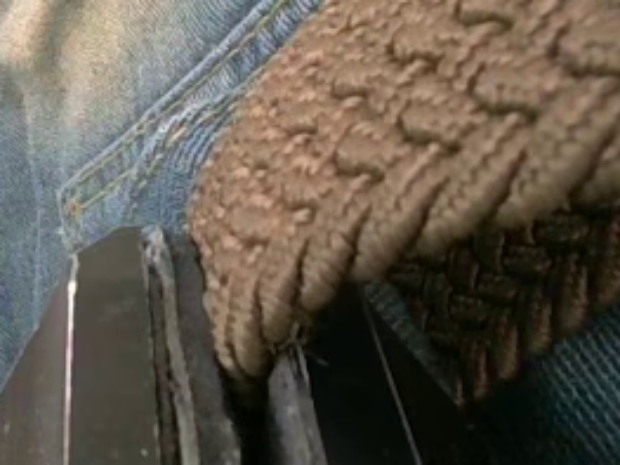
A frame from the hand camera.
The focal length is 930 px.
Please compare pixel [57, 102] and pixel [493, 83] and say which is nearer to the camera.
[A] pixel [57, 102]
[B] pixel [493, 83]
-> [B] pixel [493, 83]
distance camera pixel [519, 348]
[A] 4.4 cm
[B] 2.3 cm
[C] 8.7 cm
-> [C] 8.7 cm
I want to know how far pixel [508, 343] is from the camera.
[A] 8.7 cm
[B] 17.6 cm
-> [A] 8.7 cm
